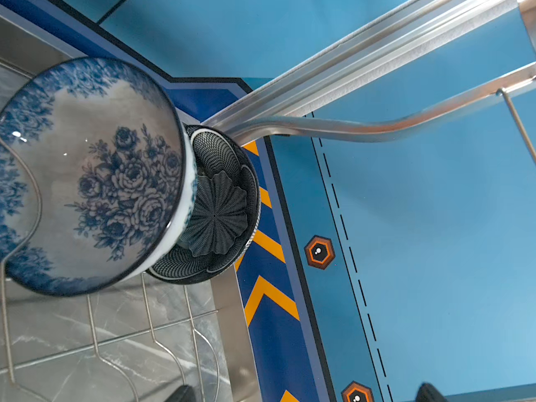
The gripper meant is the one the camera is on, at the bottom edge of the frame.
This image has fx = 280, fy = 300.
| fingertips to the dark blue petal bowl near x=218, y=208 along approach axis | 17.7 centimetres |
| TCP delta to the blue-and-white floral bowl near x=80, y=174 | left by 14.9 centimetres, up by 4.3 centimetres, forward by 11.8 centimetres |
| left or right from the fingertips to the dark blue petal bowl near x=218, y=208 | left |
